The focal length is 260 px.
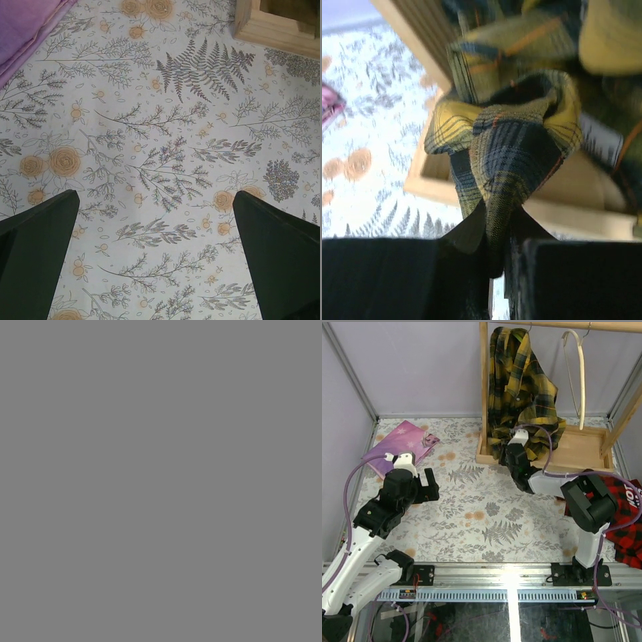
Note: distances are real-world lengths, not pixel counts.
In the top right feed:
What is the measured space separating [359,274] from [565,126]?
0.353 ft

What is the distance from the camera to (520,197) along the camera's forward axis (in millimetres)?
103

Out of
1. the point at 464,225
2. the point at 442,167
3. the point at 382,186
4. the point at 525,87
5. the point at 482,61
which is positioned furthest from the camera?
the point at 382,186

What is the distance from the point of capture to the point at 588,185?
223 mm

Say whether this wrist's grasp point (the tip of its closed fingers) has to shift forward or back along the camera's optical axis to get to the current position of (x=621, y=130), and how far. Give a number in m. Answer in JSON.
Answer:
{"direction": "forward", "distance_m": 0.020}

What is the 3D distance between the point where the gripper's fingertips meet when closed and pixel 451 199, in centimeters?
7.3

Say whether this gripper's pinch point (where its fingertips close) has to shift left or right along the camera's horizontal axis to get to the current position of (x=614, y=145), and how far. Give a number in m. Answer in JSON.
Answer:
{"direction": "right", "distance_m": 0.082}

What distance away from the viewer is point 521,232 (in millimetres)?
86

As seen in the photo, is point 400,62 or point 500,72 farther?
point 400,62

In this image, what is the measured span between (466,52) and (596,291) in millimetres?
175

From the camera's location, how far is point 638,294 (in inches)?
1.12

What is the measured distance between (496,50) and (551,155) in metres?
0.100

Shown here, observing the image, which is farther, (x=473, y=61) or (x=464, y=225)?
(x=473, y=61)

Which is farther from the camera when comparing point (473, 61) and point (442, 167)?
point (442, 167)

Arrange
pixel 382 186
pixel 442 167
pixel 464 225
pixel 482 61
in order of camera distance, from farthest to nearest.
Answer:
pixel 382 186 > pixel 442 167 > pixel 482 61 > pixel 464 225

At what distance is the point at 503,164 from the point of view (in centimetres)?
10.3

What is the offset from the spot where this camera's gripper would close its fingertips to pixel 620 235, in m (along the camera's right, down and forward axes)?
(0.078, 0.028, 0.011)

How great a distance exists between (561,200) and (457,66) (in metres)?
0.140

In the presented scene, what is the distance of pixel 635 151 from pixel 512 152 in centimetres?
10.8

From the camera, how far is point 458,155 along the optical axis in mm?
151

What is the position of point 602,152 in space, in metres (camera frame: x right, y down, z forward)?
(0.091, -0.006, 0.189)

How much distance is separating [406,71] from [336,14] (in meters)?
0.217

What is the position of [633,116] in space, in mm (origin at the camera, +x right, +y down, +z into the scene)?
(99, -29, 163)

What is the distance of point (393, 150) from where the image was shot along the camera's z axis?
32.3 cm

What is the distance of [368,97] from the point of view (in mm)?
375

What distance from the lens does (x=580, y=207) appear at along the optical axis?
219 millimetres

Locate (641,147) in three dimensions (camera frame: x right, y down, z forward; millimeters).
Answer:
(103, -8, 161)
